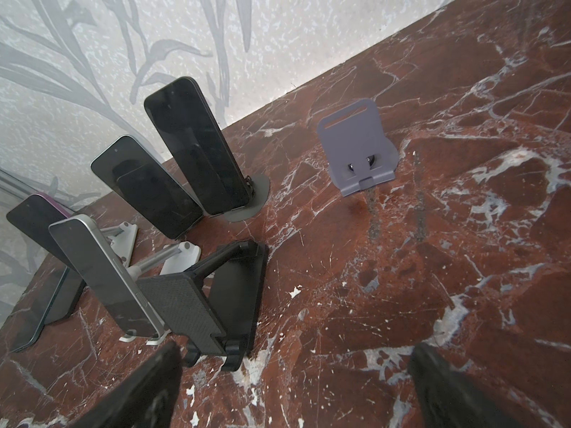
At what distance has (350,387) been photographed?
182mm

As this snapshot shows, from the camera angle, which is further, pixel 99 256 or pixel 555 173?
pixel 99 256

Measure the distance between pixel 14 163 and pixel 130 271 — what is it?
25.88 inches

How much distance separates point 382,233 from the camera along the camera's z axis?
23.6cm

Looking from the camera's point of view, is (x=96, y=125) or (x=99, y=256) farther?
(x=96, y=125)

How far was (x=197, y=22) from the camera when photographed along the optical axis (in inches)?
17.46

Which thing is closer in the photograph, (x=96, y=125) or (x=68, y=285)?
(x=68, y=285)

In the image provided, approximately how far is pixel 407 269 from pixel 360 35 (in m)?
0.44

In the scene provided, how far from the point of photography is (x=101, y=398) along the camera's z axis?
0.967 ft

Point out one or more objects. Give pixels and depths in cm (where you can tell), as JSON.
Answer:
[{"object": "black stand", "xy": [195, 300], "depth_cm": 19.4}, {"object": "grey round-based stand", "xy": [253, 202]}, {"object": "silver-edged phone", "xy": [107, 274], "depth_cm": 25.2}, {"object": "white stand", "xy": [181, 258], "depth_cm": 35.0}, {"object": "lilac stand", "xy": [357, 148], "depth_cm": 24.2}, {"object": "marble table", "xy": [477, 259], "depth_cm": 18.6}]

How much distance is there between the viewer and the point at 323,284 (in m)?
0.24

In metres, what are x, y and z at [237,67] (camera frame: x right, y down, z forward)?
(-0.097, -0.279, 0.496)

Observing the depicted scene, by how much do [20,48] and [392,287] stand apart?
730mm

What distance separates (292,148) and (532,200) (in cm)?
28.6

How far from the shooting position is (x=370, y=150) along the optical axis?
0.793ft

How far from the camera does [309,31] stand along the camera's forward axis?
454 millimetres

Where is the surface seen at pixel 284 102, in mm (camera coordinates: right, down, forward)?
(-1, -206, 478)

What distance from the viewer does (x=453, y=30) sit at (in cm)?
35.1
